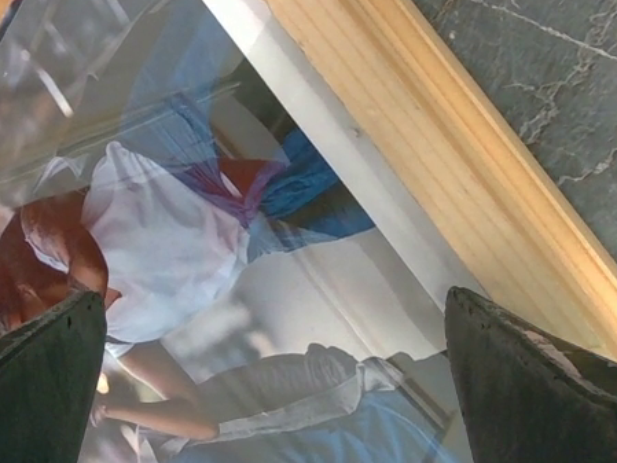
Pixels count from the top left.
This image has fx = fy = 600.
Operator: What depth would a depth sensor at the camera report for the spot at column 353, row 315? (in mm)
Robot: 169
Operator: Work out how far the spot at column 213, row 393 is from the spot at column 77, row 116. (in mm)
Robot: 103
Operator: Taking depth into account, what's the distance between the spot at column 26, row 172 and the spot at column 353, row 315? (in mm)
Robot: 128
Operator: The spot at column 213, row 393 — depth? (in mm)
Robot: 203
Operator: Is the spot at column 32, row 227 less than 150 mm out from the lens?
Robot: no
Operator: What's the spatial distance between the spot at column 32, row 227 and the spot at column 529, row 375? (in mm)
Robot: 183
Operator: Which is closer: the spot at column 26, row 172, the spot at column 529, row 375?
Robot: spot at column 529, row 375
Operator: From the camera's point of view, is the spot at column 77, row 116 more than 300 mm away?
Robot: no
